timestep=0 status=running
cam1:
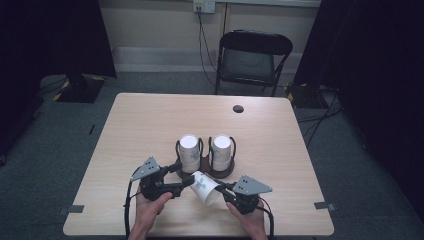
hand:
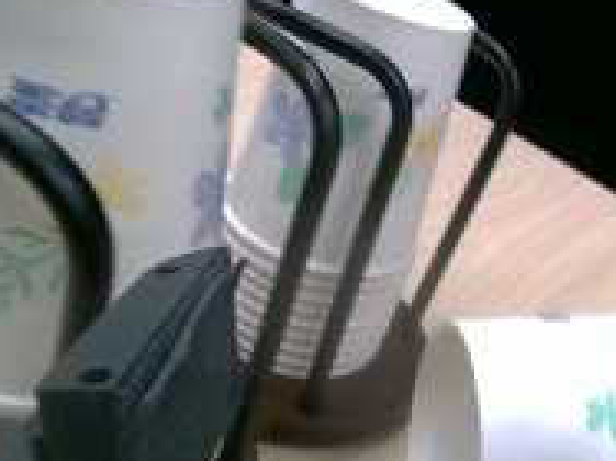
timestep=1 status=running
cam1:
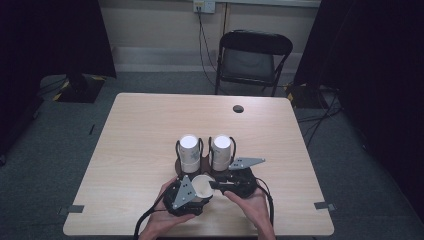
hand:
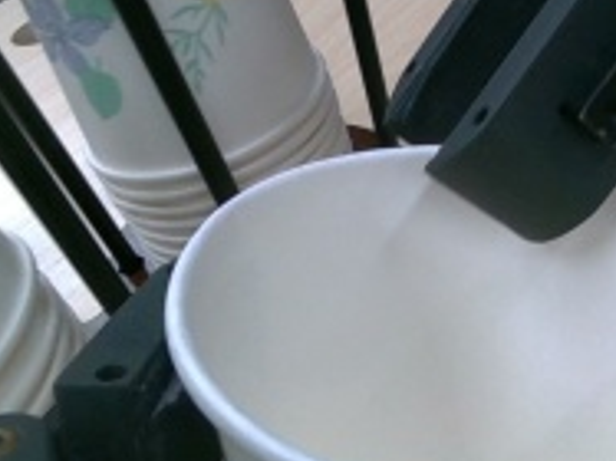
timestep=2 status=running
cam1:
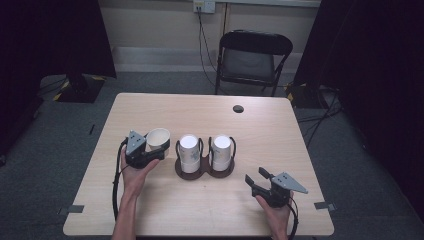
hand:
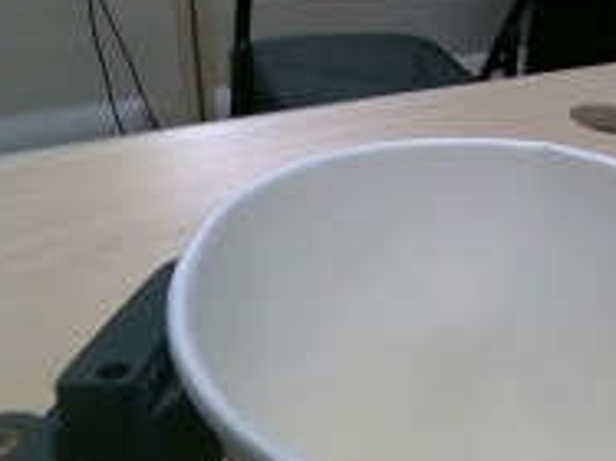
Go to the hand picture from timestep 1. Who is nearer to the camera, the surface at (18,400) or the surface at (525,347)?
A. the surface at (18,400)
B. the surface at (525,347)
B
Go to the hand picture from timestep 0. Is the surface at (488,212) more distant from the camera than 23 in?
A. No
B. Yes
A
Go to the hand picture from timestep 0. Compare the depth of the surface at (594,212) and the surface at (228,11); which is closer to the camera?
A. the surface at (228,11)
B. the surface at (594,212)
A
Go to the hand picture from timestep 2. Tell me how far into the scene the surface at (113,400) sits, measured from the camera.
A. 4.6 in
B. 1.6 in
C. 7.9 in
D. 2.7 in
D
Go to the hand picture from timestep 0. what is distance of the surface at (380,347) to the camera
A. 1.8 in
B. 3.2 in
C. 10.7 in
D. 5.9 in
C
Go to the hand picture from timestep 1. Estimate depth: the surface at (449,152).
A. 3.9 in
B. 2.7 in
A
